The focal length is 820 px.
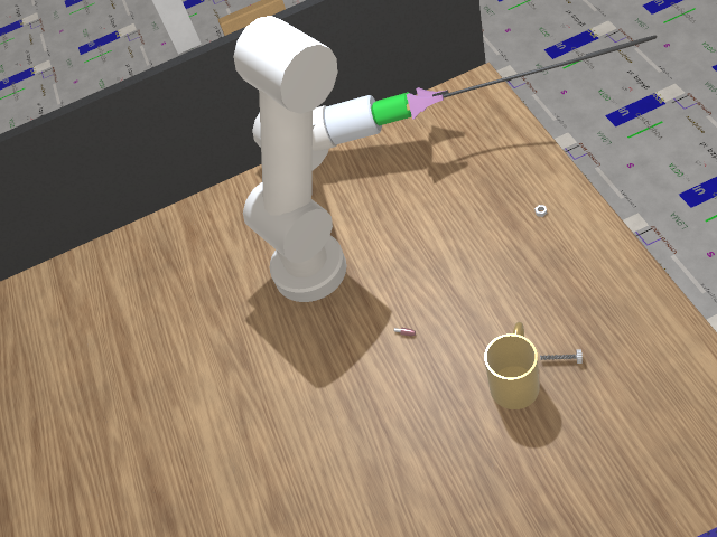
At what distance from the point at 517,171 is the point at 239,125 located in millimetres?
487

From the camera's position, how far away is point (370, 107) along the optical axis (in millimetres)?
1298

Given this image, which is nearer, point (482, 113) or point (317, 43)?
point (317, 43)

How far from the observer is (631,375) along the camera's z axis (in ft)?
3.580

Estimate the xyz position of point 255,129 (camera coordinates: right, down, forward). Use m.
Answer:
(-0.171, -0.232, 1.362)

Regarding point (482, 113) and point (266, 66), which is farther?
point (482, 113)

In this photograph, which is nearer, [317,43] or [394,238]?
[317,43]

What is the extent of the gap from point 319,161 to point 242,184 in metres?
0.160

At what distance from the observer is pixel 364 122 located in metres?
1.302

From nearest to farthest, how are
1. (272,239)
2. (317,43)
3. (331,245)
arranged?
1. (317,43)
2. (272,239)
3. (331,245)

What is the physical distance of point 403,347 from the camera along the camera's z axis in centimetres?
118.8

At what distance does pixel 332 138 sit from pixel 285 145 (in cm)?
26.7

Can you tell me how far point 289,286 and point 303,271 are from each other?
0.033 metres

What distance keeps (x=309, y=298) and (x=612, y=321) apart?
444 millimetres

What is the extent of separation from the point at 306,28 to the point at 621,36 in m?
1.753

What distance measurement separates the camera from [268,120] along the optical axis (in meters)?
1.052

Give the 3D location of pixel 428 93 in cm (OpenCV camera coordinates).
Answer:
(11.4, -28.5, 133.2)

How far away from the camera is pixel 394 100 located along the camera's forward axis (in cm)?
128.6

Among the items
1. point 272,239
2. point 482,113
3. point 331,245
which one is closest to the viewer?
point 272,239

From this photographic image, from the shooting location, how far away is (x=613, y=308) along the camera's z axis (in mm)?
1154

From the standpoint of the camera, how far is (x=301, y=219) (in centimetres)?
113.8

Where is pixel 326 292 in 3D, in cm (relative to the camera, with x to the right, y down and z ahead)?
(-4.9, 3.7, 125.8)

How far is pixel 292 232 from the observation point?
113.9cm
